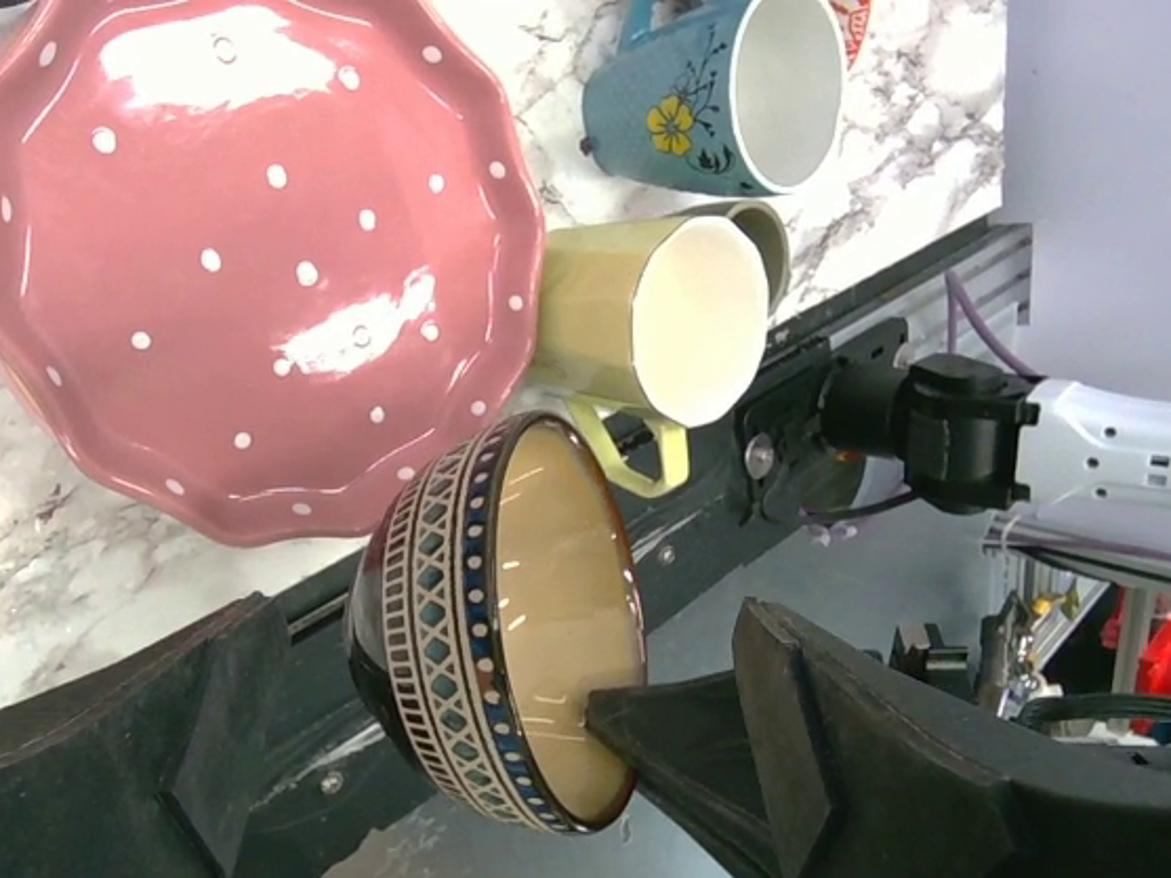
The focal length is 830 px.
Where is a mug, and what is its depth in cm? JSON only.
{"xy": [717, 103], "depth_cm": 32.6}
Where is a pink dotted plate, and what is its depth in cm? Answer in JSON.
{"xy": [251, 221], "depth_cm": 27.2}
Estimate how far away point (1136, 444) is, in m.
0.426
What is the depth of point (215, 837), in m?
0.118
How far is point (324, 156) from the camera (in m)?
0.282
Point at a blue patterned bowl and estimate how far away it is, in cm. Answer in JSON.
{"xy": [492, 610], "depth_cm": 17.3}
